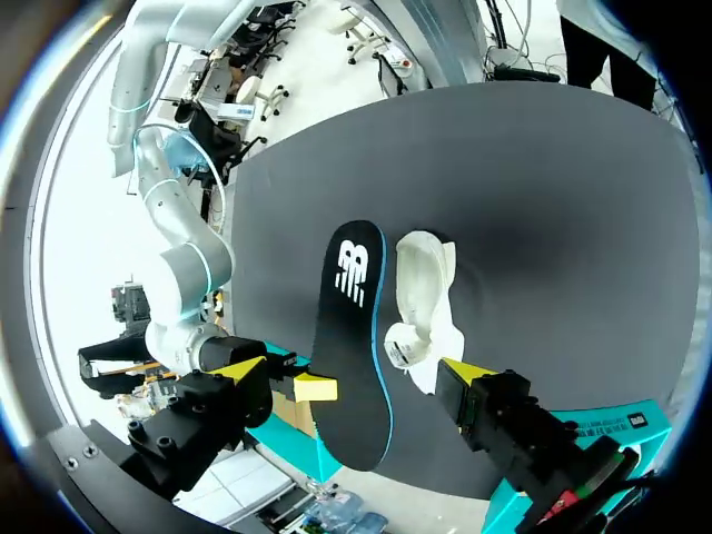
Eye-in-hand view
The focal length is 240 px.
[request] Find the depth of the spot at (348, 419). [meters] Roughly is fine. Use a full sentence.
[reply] Measured from the camera, the spot at (348, 419) is 0.20 meters away.
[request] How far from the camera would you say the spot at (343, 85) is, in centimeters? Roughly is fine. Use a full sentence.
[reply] The spot at (343, 85) lies at roughly 143 centimeters from the camera.
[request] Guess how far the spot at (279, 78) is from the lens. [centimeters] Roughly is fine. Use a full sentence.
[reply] The spot at (279, 78) is at a depth of 191 centimeters.
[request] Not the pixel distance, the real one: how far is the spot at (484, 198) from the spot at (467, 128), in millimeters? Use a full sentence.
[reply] The segment joining the spot at (484, 198) and the spot at (467, 128) has a length of 148 millimeters.
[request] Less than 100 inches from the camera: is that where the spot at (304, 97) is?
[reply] yep
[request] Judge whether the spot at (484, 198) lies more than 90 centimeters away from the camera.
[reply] nope
